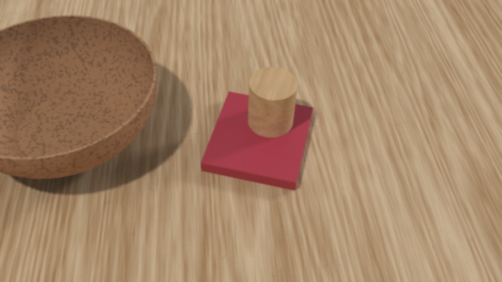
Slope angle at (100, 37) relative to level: 75 degrees
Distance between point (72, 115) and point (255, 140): 5.8 inches
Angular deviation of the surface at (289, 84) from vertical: 90 degrees
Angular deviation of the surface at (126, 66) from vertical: 35 degrees
